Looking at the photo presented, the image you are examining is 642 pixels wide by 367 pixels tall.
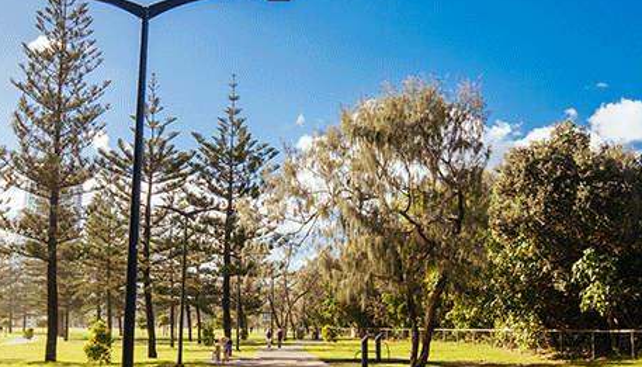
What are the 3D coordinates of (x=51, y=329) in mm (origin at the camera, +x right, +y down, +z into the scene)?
(-14152, 7703, 30077)

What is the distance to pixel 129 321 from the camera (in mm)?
7924

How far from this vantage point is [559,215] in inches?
1115

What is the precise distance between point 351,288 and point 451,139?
6526 millimetres

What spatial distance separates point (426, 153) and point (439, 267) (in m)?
4.13

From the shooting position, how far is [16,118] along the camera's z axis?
31.5m

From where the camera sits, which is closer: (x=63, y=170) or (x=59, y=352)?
(x=63, y=170)

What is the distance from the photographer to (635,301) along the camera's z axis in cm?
2712

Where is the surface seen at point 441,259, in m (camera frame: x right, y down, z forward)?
(4.15, 2.71, 20.76)

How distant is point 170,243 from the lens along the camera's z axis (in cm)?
3654

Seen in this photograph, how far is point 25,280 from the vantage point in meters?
70.7

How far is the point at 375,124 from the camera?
71.3ft

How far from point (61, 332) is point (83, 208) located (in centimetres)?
4542

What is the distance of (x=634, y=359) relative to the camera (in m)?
25.6

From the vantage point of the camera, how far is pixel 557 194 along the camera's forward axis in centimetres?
2794

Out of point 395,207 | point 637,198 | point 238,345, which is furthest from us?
point 238,345

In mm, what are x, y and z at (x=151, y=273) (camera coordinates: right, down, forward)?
(-10787, 5756, 36684)

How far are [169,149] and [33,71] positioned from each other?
820 centimetres

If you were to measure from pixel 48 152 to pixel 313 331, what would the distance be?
2038 inches

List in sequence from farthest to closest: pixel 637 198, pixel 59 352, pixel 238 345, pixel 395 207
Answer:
pixel 238 345, pixel 59 352, pixel 637 198, pixel 395 207

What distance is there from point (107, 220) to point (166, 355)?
908 centimetres

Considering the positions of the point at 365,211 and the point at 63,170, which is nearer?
the point at 365,211
